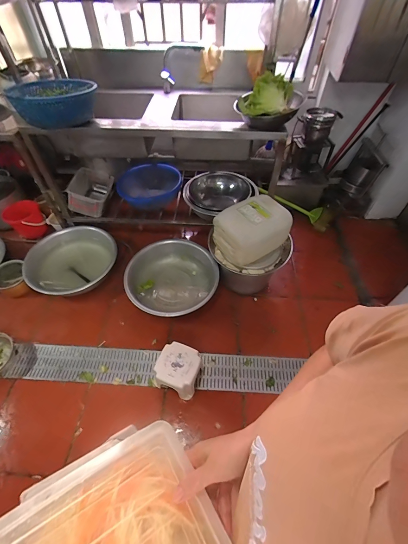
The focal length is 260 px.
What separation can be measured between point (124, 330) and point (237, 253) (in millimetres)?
816

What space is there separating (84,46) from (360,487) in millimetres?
2353

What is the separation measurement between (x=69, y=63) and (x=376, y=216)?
2.433 m

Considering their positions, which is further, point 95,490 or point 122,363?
point 122,363

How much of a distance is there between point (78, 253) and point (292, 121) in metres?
1.711

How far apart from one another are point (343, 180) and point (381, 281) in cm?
77.2

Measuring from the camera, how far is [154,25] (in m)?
1.623

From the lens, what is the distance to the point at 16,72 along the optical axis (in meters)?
1.352

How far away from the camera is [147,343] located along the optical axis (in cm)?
155.7

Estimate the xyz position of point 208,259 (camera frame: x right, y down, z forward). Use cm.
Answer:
(2.9, -8.1, 174.1)

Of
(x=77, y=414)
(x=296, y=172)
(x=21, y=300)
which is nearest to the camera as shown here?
(x=77, y=414)

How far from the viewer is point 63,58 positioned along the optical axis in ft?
5.559

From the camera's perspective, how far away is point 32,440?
122.5 centimetres

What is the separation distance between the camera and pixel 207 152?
1.642m

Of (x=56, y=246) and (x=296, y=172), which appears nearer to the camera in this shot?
(x=56, y=246)

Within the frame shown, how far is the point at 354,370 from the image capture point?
0.826ft

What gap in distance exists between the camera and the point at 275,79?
1210 millimetres

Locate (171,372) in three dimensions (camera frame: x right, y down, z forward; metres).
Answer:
(-0.161, 0.494, 1.297)

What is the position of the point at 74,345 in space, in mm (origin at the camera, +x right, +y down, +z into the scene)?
(-753, 427, 1532)

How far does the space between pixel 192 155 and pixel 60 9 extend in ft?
3.466

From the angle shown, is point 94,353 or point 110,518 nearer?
point 110,518

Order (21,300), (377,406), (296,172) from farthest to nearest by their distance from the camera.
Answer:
(296,172), (21,300), (377,406)

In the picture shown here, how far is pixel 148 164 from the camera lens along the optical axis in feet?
6.403
